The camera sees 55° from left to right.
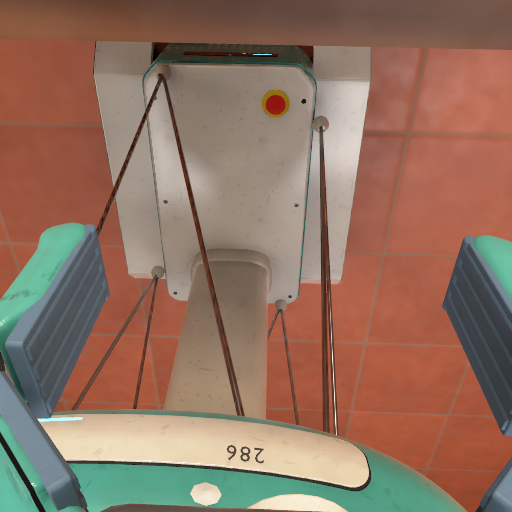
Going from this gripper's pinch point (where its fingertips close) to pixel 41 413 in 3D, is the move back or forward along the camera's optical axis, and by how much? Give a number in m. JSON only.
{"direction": "back", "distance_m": 0.029}

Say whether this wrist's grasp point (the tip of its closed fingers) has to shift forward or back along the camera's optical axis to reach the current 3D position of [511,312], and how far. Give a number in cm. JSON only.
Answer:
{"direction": "back", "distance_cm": 3.2}

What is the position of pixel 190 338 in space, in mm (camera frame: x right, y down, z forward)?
(-111, 139, 825)

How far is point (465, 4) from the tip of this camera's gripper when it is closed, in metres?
0.127

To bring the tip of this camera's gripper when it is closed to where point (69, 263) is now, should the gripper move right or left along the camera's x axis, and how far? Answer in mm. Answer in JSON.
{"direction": "left", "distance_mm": 50}

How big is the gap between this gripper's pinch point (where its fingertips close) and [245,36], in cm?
10.3

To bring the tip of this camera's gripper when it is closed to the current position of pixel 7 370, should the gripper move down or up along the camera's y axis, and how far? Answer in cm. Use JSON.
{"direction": "down", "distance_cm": 2.1}

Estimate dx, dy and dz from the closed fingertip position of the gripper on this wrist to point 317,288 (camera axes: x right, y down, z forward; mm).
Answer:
(165, 88, 1221)

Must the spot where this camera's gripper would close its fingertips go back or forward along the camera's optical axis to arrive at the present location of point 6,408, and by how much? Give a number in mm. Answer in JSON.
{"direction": "back", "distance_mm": 54}

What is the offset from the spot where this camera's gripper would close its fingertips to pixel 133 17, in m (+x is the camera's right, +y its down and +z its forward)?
(-0.053, -0.094, 0.050)

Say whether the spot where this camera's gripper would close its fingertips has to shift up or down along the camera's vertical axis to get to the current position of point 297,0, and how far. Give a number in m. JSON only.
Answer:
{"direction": "up", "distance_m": 0.097}

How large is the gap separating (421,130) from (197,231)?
72.8 centimetres

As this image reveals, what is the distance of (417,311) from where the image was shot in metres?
1.395

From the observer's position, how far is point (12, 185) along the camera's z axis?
1198mm

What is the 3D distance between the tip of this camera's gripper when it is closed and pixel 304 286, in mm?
1228

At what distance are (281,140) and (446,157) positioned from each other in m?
0.459

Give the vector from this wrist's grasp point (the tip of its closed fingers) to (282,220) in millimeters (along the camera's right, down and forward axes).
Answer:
(47, -73, 840)

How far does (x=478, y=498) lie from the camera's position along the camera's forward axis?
77.46 inches

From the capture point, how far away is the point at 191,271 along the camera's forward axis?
102.0 cm

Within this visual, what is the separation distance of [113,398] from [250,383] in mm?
1077
